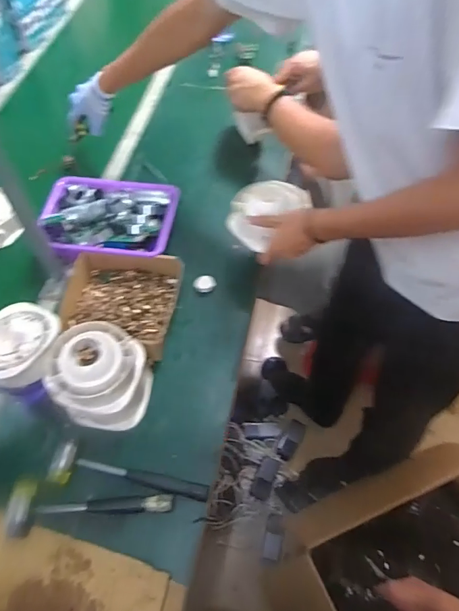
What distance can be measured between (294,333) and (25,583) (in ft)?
3.68

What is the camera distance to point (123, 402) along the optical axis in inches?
24.83

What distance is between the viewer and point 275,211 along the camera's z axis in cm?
77.0

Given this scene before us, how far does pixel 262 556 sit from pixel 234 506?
0.591 ft

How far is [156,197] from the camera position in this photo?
0.92 m

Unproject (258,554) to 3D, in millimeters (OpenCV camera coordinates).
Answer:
(88, 765, 1231)

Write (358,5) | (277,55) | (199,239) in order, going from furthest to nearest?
(277,55) > (199,239) > (358,5)

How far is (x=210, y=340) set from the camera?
80.0cm

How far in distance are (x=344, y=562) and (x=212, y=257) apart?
0.89m

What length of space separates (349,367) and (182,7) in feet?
3.42

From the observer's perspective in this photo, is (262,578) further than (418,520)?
No

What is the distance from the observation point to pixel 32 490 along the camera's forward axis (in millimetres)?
612

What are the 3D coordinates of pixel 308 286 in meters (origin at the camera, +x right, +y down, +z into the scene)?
(0.214, -0.049, 1.187)

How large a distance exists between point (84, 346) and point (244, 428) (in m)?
0.92

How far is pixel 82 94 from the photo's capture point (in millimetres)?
975

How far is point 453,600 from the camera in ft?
1.71

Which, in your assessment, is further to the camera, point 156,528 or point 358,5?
point 156,528

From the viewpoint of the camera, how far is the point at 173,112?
3.832ft

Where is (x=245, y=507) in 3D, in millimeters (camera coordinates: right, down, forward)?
(50, 650, 1296)

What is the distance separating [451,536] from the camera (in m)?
1.12

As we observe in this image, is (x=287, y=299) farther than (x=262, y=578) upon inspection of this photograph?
Yes

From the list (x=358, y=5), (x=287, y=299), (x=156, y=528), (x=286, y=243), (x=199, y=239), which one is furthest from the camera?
(x=287, y=299)

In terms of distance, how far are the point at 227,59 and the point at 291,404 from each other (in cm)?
111.6
